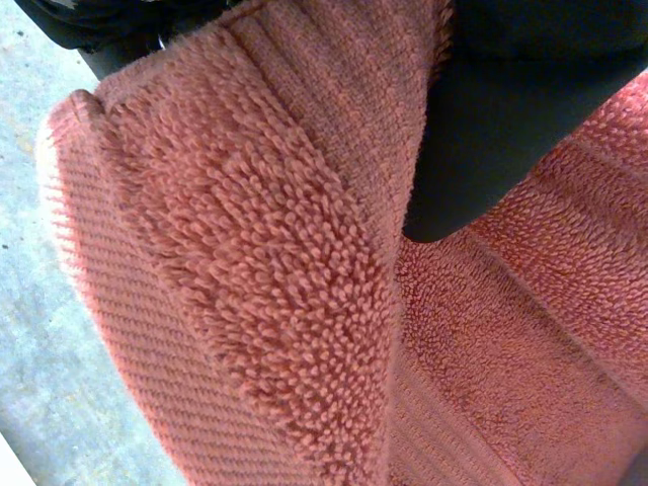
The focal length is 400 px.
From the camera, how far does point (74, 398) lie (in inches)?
22.43

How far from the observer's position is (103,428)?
57.0 cm

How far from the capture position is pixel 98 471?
563mm

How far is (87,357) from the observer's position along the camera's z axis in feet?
1.895

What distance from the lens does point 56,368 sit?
0.574 meters

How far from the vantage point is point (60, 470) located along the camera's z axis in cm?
55.6

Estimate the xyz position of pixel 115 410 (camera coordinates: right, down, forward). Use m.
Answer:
(-0.305, 0.240, 0.575)

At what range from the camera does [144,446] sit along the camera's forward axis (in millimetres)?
579

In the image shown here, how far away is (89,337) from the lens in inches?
22.95

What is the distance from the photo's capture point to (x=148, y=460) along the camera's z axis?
579 mm
